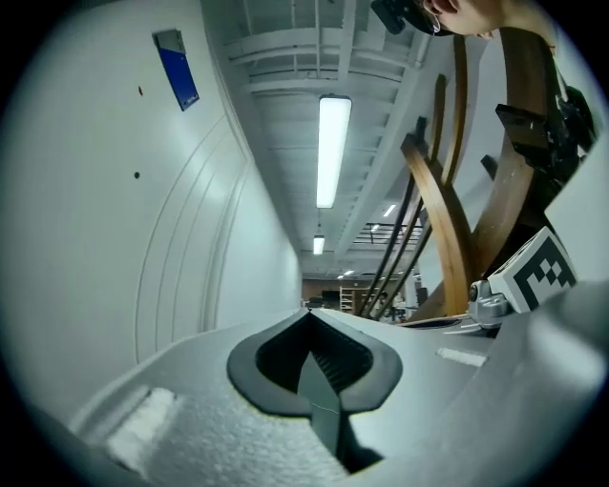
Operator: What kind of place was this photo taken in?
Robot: A large indoor room, like a workshop or lab
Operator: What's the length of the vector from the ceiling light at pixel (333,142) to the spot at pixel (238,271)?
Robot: A string stretched from the ceiling light at pixel (333,142) to the spot at pixel (238,271) would measure 41.8in.
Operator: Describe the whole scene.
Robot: A fisheye view looks past a dark, pointed opening in a grey gripper toward a long indoor space with an exposed white ceiling and bright hanging lights. A white wall or panel with a blue label is on the left, and curved brown wooden pieces stand on the right. Part of a person's face shows at the top right, above a white block with a black-and-white square marker.
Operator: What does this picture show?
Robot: It is a wide-angle view from a gripper in an indoor space, with a white wall on the left, curved wooden pieces on the right and lights hanging overhead.
